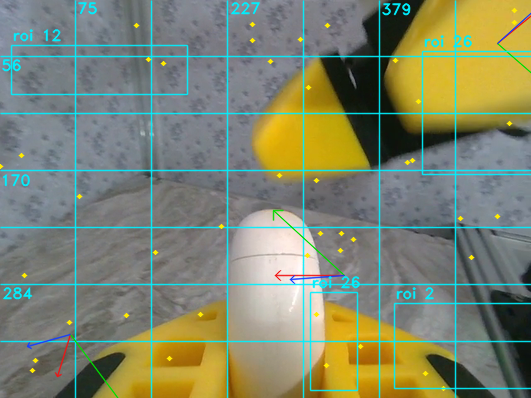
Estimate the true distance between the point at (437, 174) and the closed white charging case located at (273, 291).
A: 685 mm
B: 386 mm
A: 685 mm
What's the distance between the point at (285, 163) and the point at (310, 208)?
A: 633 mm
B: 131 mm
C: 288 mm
A: 633 mm
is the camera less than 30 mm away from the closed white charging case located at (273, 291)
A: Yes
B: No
B: No
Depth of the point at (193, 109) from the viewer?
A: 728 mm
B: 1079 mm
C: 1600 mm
A: 728 mm
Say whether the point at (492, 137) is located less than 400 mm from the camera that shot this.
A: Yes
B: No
B: No
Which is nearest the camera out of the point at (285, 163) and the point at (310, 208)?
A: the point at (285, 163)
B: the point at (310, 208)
A: the point at (285, 163)
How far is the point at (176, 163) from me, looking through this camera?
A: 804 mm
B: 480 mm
A: 804 mm
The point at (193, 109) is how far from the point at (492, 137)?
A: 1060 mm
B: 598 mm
B: 598 mm
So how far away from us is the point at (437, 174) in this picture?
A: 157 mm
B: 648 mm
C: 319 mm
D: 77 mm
B: 648 mm
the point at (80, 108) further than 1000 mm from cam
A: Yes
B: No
B: No
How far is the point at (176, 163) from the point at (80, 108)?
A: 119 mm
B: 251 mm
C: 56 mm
B: 251 mm
